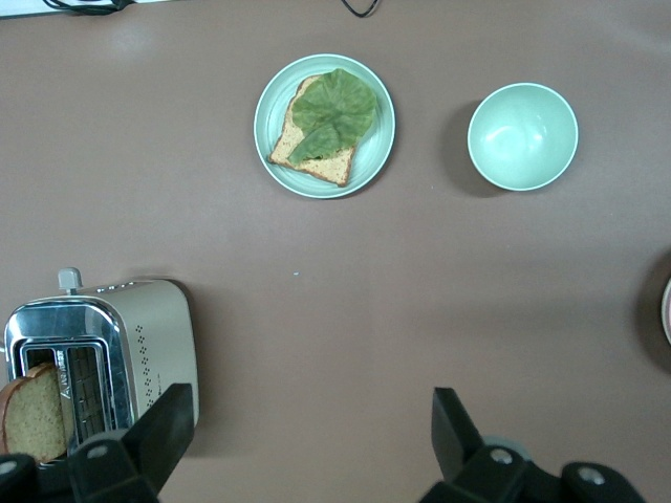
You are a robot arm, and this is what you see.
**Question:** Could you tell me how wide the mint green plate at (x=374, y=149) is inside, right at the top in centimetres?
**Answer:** Approximately 18.8 cm.

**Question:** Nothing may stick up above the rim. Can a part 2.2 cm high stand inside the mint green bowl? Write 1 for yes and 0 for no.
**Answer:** 1

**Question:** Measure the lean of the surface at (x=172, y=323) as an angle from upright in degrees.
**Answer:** Approximately 0 deg.

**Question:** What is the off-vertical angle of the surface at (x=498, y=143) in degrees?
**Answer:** Approximately 85 deg.

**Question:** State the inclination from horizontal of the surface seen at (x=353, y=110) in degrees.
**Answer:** Approximately 4 deg.

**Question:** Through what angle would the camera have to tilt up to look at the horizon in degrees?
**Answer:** Approximately 82 deg.

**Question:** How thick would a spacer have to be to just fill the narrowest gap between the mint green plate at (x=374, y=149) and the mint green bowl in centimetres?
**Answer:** Approximately 9.7 cm.

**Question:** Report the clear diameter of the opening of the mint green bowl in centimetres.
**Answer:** Approximately 12.3 cm.

